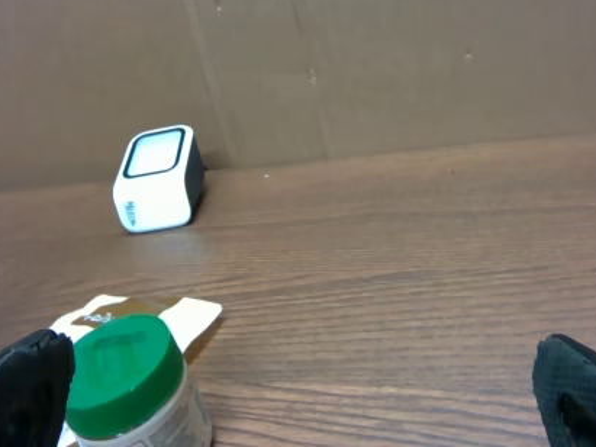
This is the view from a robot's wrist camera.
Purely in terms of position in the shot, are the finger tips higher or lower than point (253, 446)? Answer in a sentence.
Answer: In the shot, the finger tips appear higher than point (253, 446).
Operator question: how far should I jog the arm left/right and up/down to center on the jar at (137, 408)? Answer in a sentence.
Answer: To line the gripper up with the jar at (137, 408), it should move 89 millimeters left and 131 millimeters down.
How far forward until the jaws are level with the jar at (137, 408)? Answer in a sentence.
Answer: Along the tool axis, the jar at (137, 408) sits beyond the tool tip by 96 millimeters.
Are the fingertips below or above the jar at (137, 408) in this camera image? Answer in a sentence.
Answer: In the camera image, the fingertips are above the jar at (137, 408).
